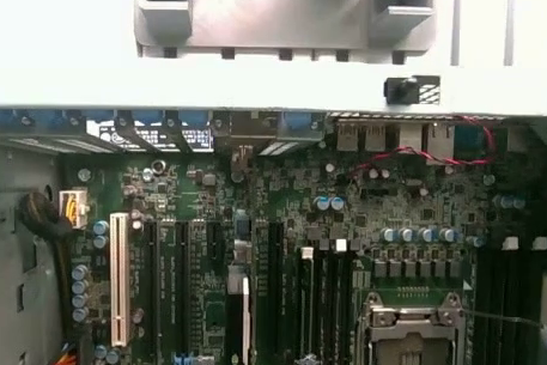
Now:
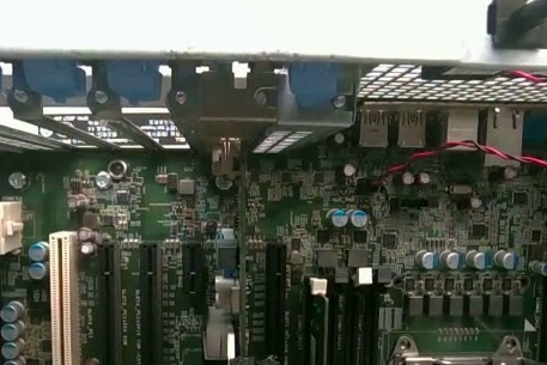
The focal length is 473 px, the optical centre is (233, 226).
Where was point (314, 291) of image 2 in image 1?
[303, 256]
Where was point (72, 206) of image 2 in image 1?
[125, 194]
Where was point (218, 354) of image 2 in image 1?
[237, 291]
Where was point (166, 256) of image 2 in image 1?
[194, 232]
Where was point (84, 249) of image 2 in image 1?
[134, 226]
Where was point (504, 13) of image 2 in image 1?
[391, 86]
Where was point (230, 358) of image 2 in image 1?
[245, 293]
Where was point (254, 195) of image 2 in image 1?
[259, 186]
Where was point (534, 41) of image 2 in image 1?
[408, 100]
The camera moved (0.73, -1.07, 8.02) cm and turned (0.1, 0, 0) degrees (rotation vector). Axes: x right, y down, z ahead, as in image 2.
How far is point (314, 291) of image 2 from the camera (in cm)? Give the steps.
Same point in image 1: (303, 256)
Lens distortion: small
Without the rotation = (303, 256) rotated by (-0.1, 0, 0) degrees = (303, 257)
Parallax in y = 257 - 291 = -34 px
Pixels from centre = 257 - 226 = 31 px
Depth = (focal length * move down - pixels from centre * move ahead) / parallax = (473 * (-1.07) - 31 * 8.02) / (-34) = (-506.11 - 248.62) / (-34) = -754.73 / (-34) = 22.2 cm
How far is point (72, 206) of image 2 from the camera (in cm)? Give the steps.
Same point in image 1: (125, 194)
Lens distortion: small
Without the rotation = (125, 194) rotated by (-0.1, 0, 0) degrees = (125, 195)
Parallax in x = 125 - 72 = 53 px
Pixels from centre = 125 - 233 = -108 px
Depth = (focal length * move right - pixels from centre * move ahead) / parallax = (473 * 0.73 - (-108) * 8.02) / 53 = (345.29 - (-866.16)) / 53 = 1211.45 / 53 = 22.9 cm
